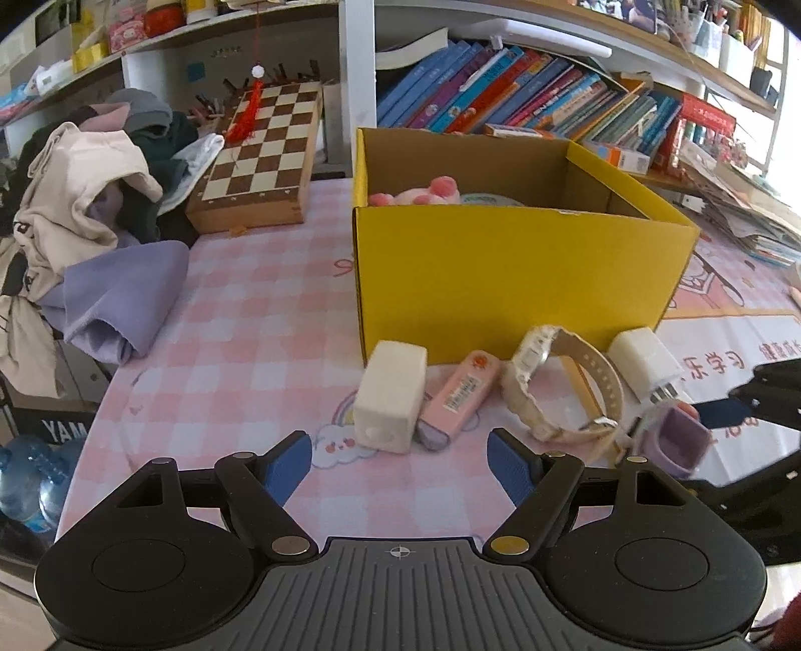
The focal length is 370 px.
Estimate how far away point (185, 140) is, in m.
0.44
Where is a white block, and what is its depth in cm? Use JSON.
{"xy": [388, 403], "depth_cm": 18.7}
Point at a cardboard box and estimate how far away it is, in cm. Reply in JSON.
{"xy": [454, 281], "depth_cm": 20.8}
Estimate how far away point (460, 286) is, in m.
0.21
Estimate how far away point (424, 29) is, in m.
0.56
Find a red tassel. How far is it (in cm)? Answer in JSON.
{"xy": [243, 125], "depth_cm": 42.0}
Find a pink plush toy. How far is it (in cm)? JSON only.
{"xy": [443, 191], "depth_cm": 29.4}
